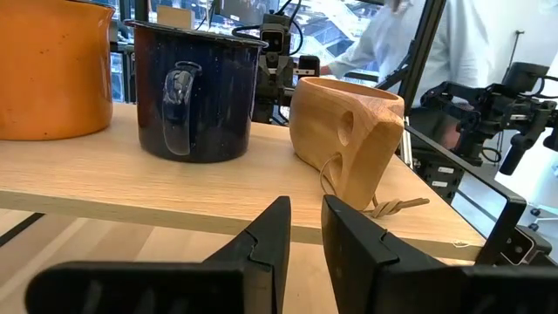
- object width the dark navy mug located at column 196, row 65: 3.3in.
